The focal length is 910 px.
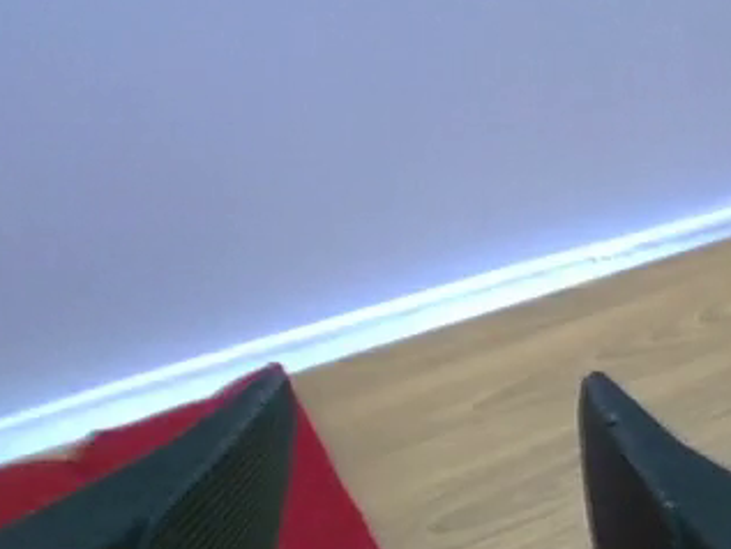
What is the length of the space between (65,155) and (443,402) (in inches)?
11.09

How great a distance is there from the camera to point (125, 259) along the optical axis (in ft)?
1.81

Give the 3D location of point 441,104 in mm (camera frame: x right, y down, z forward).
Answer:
(47, -102, 546)

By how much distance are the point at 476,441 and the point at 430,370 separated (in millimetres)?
63

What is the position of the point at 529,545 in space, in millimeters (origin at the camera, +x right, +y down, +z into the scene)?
(100, 165, 540)

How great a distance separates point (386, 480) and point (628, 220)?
0.29 m

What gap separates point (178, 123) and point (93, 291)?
0.426 ft

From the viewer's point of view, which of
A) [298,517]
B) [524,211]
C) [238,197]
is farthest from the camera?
[524,211]

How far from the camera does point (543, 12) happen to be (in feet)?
1.71

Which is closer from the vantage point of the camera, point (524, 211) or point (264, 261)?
point (264, 261)

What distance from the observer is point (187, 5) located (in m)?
0.44

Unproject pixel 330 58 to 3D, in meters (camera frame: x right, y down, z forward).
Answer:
(-0.018, -0.116, 0.494)

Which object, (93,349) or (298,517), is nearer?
(298,517)

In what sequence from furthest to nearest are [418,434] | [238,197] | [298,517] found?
[418,434]
[238,197]
[298,517]

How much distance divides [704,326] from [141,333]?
39.6cm

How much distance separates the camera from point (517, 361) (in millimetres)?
628

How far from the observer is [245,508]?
0.384 feet

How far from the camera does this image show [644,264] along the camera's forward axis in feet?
2.25

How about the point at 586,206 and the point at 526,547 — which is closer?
the point at 526,547

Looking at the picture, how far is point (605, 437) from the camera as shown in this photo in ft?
0.38

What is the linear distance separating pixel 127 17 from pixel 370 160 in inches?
6.89

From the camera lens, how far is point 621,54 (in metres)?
0.56

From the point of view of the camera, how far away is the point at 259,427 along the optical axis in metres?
0.12
